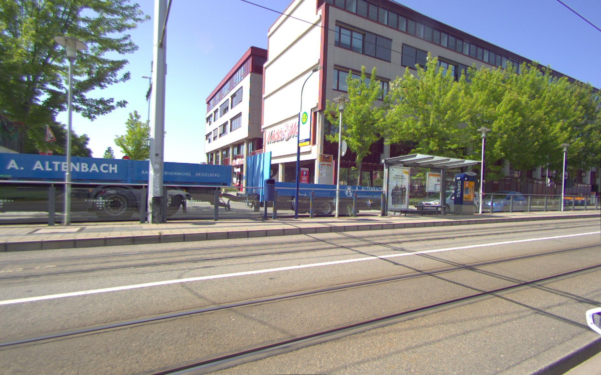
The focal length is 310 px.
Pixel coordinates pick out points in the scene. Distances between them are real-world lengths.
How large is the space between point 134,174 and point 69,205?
1.80m

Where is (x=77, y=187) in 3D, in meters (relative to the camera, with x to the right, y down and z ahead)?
(-6.89, -0.06, 9.43)

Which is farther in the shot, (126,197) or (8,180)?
(126,197)

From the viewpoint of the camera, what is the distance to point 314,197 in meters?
12.7

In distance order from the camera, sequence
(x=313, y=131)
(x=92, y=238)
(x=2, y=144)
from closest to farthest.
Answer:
(x=92, y=238)
(x=2, y=144)
(x=313, y=131)

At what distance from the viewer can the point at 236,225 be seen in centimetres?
794

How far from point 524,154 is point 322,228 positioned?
23.3 metres

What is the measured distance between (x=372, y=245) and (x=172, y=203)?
671 cm

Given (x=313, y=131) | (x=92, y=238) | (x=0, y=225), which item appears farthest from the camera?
(x=313, y=131)

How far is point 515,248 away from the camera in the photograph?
700 centimetres

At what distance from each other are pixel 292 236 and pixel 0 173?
7.61 metres

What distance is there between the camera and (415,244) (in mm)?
7145

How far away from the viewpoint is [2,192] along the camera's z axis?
7.87 m

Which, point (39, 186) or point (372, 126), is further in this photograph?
point (372, 126)

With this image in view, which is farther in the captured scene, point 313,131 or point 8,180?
point 313,131

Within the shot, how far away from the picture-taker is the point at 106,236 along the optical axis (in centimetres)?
621

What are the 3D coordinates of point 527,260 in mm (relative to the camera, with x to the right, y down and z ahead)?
(4322, 1313, 5916)

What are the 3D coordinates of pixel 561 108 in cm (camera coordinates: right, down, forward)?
(2429, -730, 2892)

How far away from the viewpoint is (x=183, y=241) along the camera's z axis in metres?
6.77

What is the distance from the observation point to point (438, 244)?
23.2ft

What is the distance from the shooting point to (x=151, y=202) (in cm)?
845

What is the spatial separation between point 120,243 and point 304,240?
3.90 metres

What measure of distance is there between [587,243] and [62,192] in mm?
13438
